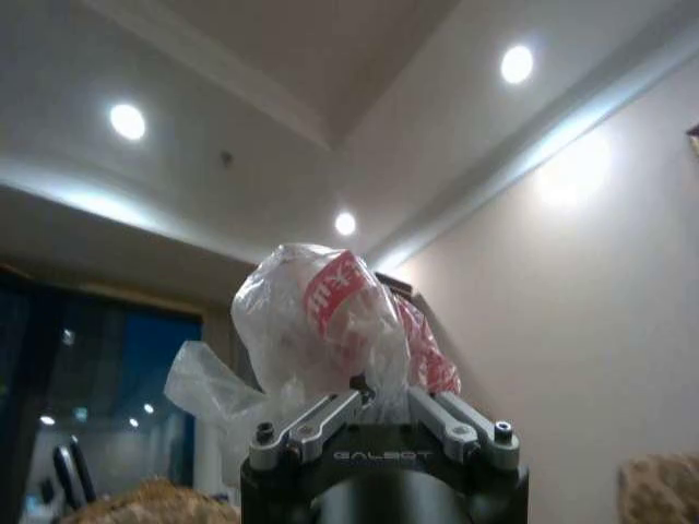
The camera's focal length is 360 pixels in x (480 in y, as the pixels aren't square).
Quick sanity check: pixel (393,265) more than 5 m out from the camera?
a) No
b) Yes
a
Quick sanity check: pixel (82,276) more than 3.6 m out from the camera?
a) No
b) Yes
a
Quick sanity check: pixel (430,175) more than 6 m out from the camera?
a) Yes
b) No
b
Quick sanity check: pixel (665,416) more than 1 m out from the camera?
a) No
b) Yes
b
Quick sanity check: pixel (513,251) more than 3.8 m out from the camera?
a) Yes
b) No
b
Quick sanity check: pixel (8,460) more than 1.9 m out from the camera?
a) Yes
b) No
a
